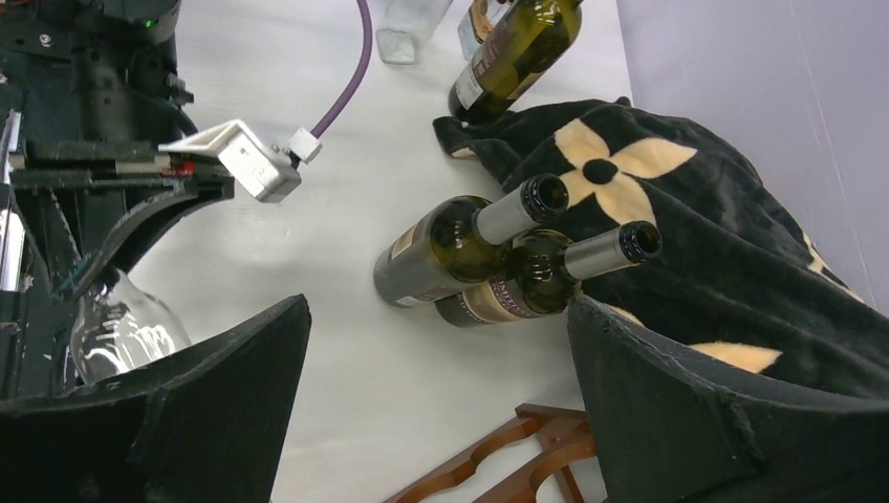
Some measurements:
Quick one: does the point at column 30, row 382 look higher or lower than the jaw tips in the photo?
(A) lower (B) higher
(A) lower
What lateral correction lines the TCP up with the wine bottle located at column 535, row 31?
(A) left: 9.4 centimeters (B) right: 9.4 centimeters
(B) right: 9.4 centimeters
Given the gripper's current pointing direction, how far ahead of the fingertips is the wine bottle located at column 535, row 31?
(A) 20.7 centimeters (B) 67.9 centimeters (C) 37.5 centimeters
(C) 37.5 centimeters
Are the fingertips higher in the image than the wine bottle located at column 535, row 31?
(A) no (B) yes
(A) no
